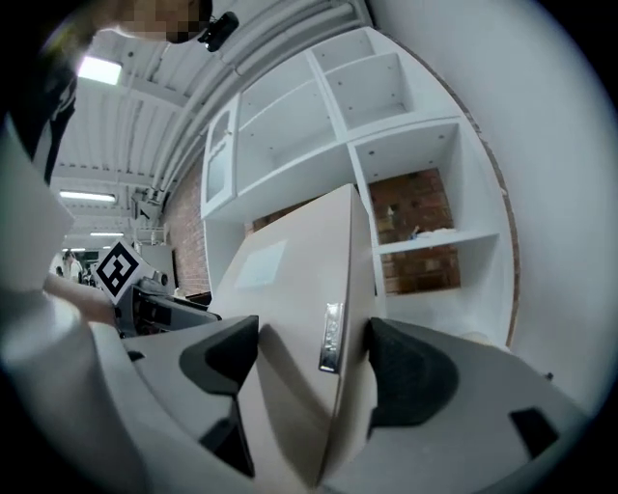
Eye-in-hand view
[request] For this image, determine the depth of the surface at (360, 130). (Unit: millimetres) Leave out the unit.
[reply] 270
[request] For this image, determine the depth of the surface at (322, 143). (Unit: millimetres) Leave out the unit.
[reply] 569
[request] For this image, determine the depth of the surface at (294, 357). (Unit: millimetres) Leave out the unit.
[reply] 69
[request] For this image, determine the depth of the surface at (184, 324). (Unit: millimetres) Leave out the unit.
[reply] 115
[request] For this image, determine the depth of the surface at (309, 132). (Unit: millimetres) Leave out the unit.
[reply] 568
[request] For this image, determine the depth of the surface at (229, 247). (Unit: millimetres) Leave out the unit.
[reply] 708
